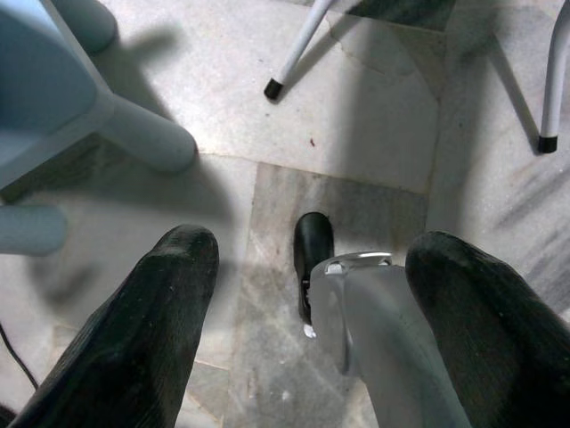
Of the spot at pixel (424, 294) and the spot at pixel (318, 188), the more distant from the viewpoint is the spot at pixel (318, 188).
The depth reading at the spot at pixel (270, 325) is 0.650 m.
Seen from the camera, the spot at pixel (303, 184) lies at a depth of 0.648 m.
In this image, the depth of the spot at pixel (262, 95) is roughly 0.642 m.
